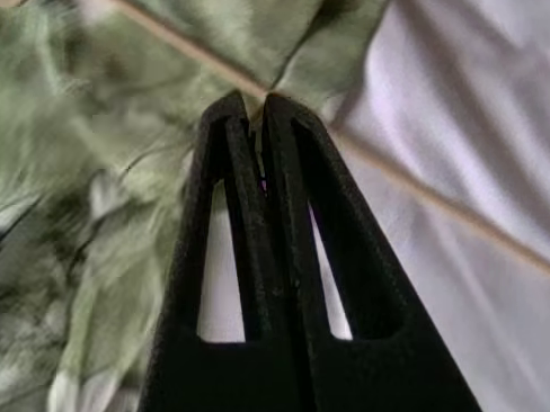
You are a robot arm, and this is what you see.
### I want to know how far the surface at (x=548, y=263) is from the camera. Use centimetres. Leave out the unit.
28.0

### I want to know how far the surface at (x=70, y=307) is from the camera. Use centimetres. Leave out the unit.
29.5

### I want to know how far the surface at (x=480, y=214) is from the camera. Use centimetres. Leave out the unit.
28.2

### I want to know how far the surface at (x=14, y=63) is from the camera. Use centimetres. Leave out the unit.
29.0

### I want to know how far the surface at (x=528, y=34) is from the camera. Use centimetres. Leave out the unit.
27.8

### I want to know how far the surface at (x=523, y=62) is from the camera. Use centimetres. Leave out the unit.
27.9

